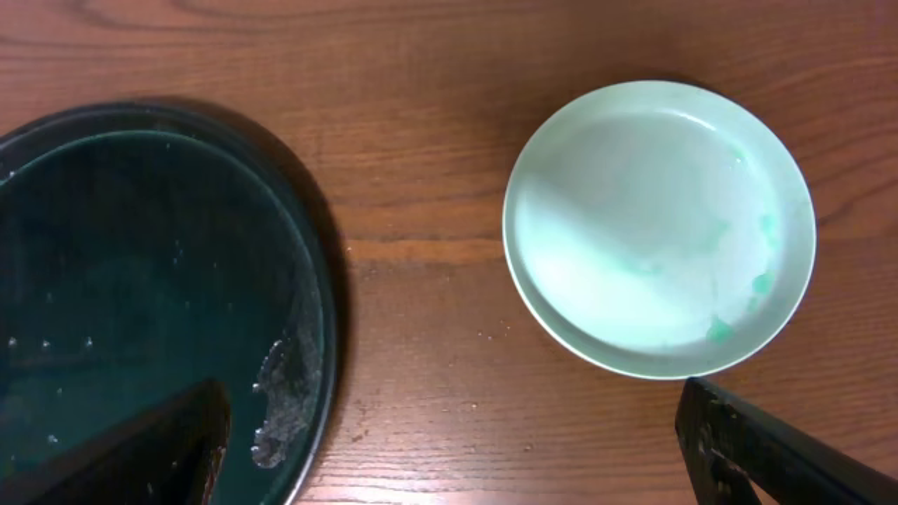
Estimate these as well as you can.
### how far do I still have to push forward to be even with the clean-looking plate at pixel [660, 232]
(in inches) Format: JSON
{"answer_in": 8.1}

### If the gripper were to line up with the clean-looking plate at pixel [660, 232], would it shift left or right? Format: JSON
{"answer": "right"}

